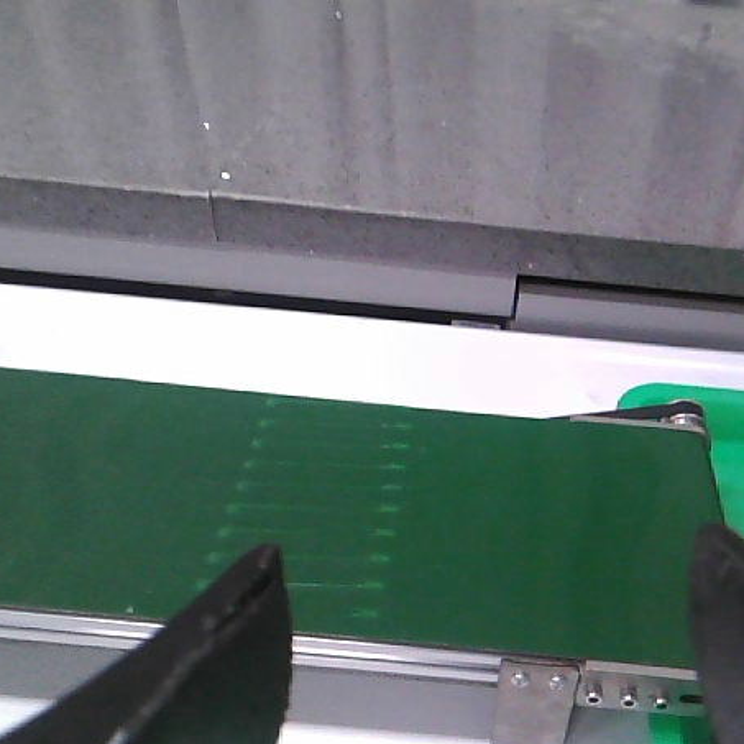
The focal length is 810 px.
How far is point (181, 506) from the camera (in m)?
0.385
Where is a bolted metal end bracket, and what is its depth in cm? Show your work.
Position in the image: (537, 690)
Opposite edges: (499, 701), (572, 709)
Apparent span = √((572 - 499)² + (709 - 701)²) = 73 px
True span ≈ 3.2 cm
Distance = focal length × true span / apparent span = 810 × 3.2 / 73 = 35.5 cm
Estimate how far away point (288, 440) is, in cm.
42.2
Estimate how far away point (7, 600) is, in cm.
34.0
